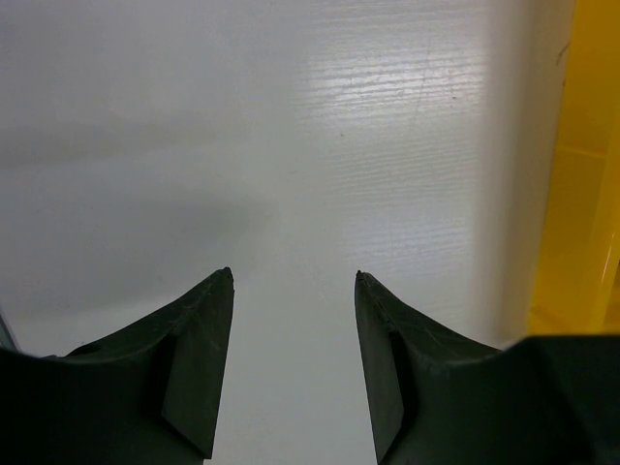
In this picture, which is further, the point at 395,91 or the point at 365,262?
the point at 365,262

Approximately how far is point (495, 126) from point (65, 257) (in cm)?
27.0

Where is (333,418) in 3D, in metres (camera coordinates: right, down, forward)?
(0.016, 0.150, 0.304)

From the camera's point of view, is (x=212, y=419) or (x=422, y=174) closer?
(x=212, y=419)

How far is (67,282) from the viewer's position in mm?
220

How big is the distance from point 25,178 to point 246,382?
0.19 metres

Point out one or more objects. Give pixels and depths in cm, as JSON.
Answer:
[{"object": "bin", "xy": [581, 194], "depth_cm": 22.5}]

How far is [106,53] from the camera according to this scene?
0.600 ft

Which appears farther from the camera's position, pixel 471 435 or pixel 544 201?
pixel 544 201

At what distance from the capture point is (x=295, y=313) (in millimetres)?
260

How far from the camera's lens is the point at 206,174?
0.701ft

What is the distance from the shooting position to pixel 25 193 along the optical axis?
0.20m

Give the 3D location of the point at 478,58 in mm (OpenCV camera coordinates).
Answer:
(96, -102, 219)

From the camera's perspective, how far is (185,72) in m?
0.19

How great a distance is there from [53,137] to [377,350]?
19.2 centimetres

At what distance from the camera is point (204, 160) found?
0.21 meters

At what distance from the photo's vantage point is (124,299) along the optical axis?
23.1 centimetres

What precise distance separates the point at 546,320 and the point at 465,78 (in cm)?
18.3
